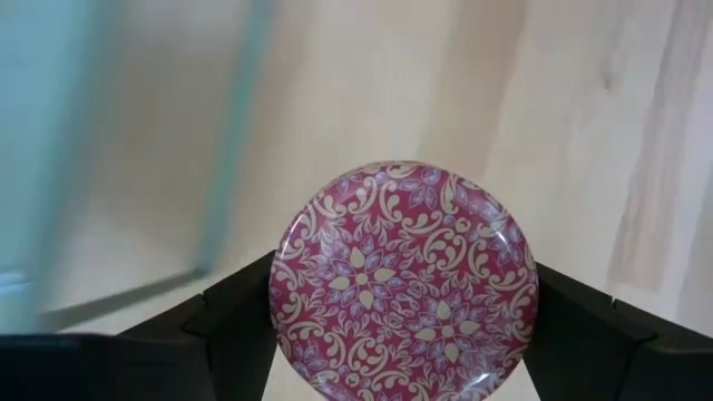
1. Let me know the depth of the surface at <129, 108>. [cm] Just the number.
25.2
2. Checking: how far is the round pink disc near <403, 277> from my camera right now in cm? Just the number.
7.8
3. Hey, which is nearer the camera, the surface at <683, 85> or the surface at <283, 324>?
surface at <283, 324>
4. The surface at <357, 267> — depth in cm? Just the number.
7.9
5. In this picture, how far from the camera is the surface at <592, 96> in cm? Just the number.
23.7
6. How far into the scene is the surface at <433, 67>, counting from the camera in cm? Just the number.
24.3
